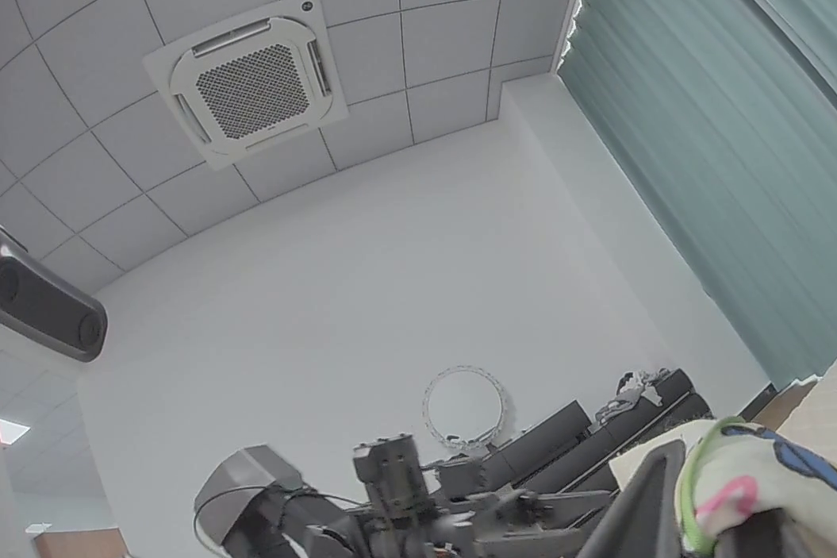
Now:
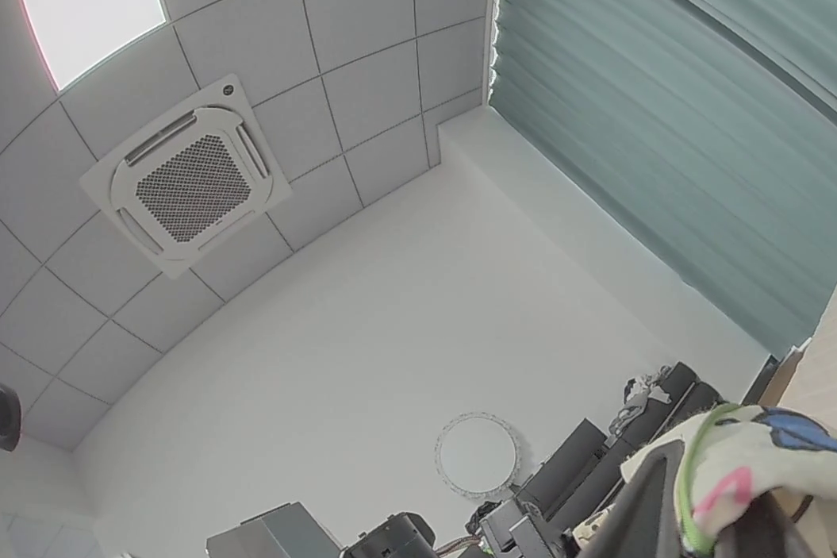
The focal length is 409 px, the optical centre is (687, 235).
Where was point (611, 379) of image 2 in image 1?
[610, 369]
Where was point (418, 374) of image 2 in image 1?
[428, 316]
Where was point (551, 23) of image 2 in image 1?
[635, 10]
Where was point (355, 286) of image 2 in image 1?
[388, 218]
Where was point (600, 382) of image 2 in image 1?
[598, 370]
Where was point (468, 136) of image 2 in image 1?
[529, 100]
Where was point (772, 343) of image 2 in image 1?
[775, 372]
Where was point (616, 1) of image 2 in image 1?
[703, 6]
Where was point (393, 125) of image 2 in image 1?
[459, 73]
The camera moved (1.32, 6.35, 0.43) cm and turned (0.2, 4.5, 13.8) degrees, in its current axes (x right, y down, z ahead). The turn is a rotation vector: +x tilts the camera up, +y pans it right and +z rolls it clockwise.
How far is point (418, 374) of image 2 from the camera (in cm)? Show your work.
In image 1: (428, 316)
Lens distortion: too large to triangulate
Depth by eye ≈ 210.8 cm
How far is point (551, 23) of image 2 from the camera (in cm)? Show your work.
In image 1: (635, 10)
Lens distortion: too large to triangulate
Depth by eye ≈ 214.7 cm
